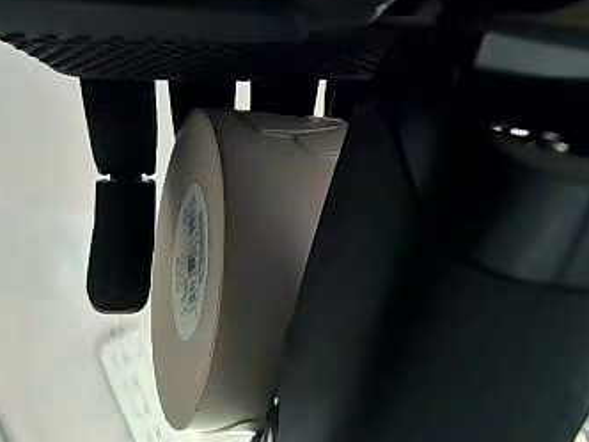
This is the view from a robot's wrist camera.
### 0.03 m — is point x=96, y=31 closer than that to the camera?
nope

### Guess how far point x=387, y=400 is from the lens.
0.076 m

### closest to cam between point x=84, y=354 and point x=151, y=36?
point x=151, y=36

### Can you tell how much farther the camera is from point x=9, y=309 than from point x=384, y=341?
0.567 m

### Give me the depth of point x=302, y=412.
0.084 m

